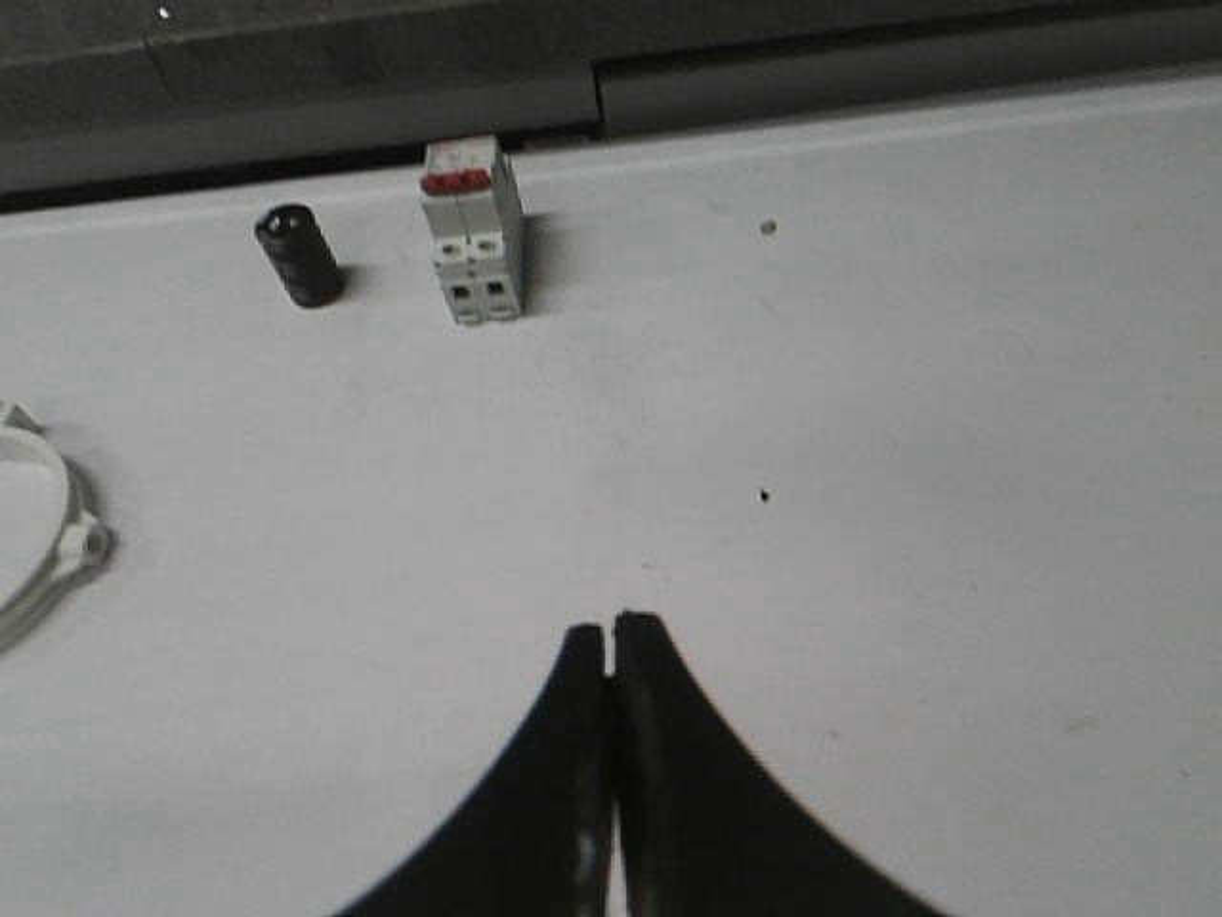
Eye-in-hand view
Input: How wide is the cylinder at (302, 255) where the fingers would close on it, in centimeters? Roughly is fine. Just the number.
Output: 3
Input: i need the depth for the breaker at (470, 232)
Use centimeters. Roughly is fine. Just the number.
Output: 45
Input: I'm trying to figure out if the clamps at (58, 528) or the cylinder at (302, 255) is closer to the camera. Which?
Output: clamps
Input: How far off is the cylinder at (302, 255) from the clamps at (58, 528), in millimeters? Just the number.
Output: 170
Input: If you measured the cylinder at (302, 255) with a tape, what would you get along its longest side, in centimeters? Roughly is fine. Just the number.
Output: 5
